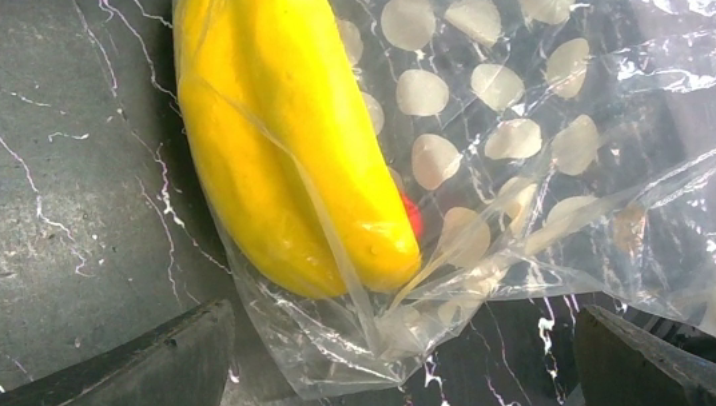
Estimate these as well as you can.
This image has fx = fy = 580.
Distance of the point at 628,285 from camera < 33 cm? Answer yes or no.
yes

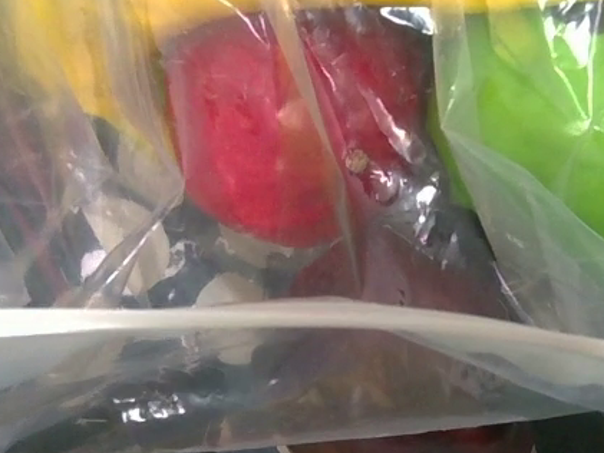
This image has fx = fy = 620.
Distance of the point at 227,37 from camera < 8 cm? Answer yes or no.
no

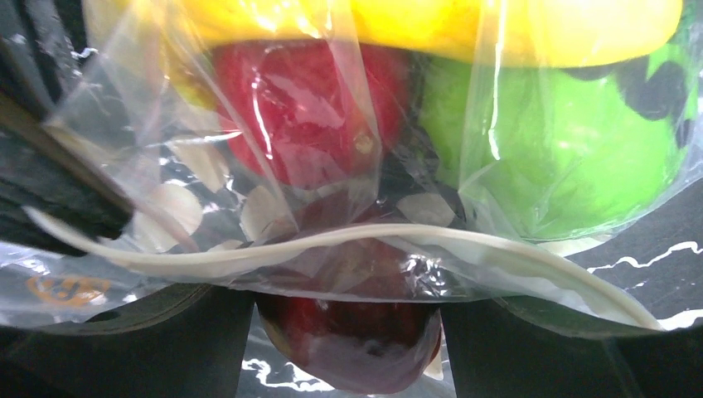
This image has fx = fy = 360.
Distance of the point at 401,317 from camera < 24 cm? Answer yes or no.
yes

